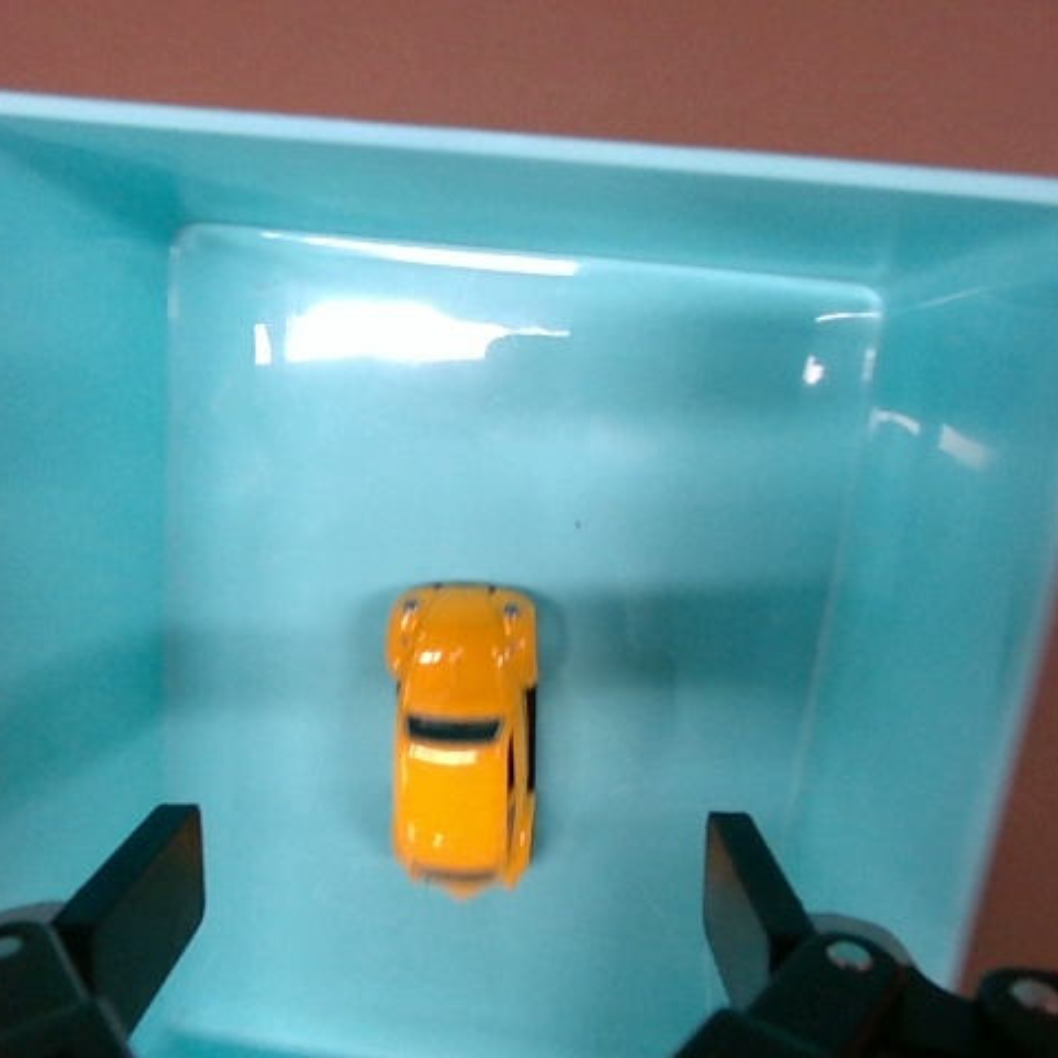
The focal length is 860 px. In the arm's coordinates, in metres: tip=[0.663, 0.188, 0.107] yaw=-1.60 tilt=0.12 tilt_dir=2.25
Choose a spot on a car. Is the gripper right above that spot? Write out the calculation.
Car: pixel (461, 640)
Where the gripper would land: (503, 693)
Error right in the picture ~ -0.012 m
Error up in the picture ~ 0.016 m
Picture right, in the arm's axes = (cos(yaw), sin(yaw)) = (cos(-1.60), sin(-1.60)) = (-0.029, -1.000)
Picture up, in the arm's axes = (-sin(yaw), cos(yaw)) = (1.000, -0.029)
Move = error right * picture right + error up * picture up = -0.012 * (-0.029, -1.000) + 0.016 * (1.000, -0.029) = (0.016, 0.012) m
Goal = tip + move = (0.663, 0.188) + (0.016, 0.012) = (0.679, 0.200) m
Distance to move = sqrt(0.016**2 + 0.012**2) = 0.02000 m
Lined up (within 0.02 m)? 0.02000 >= 0.02, so no
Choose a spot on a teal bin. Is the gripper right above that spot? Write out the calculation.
Teal bin: pixel (250, 375)
Where the gripper would land: (503, 693)
Error right in the picture ~ -0.080 m
Error up in the picture ~ 0.096 m
Picture right, in the arm's axes = (cos(yaw), sin(yaw)) = (cos(-1.60), sin(-1.60)) = (-0.029, -1.000)
Picture up, in the arm's axes = (-sin(yaw), cos(yaw)) = (1.000, -0.029)
Move = error right * picture right + error up * picture up = -0.080 * (-0.029, -1.000) + 0.096 * (1.000, -0.029) = (0.098, 0.077) m
Goal = tip + move = (0.663, 0.188) + (0.098, 0.077) = (0.761, 0.265) m
Distance to move = sqrt(0.098**2 + 0.077**2) = 0.125 m
Lined up (within 0.02 m)? 0.125 >= 0.02, so no
